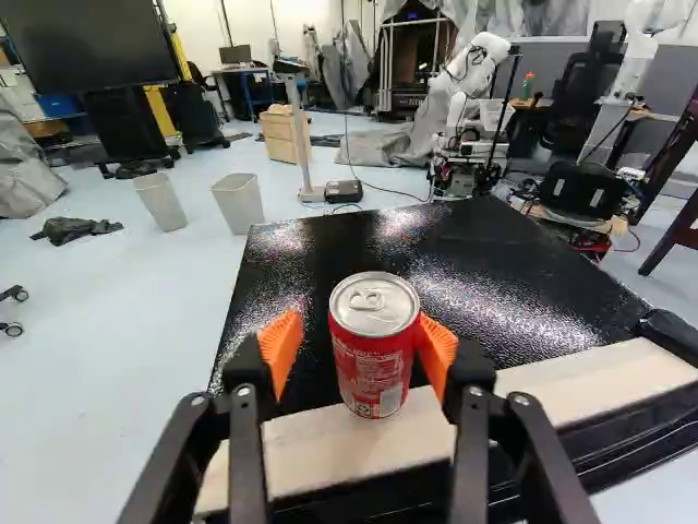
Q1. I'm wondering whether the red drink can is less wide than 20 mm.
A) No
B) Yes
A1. A

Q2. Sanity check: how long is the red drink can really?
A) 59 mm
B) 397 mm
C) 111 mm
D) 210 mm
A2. C

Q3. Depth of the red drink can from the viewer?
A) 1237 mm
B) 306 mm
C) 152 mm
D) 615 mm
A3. C

